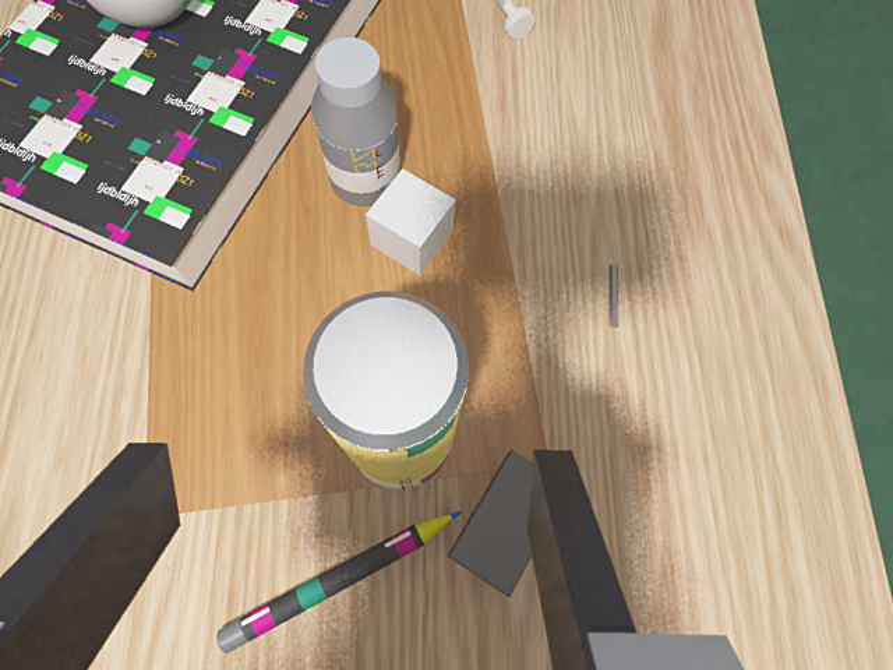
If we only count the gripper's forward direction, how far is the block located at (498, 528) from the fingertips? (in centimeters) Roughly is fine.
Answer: The block located at (498, 528) lies ahead of the gripper tips, along the gripper axis, by 13 cm.
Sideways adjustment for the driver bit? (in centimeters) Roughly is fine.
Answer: The lateral offset of the driver bit from the gripper fingertips is 11 cm to the right.
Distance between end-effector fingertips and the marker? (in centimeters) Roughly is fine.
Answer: Measured at the fingertips, my distance to the marker is 19 cm.
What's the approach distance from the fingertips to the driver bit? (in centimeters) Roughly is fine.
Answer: The approach depth from the fingertips to the driver bit is about 23 cm.
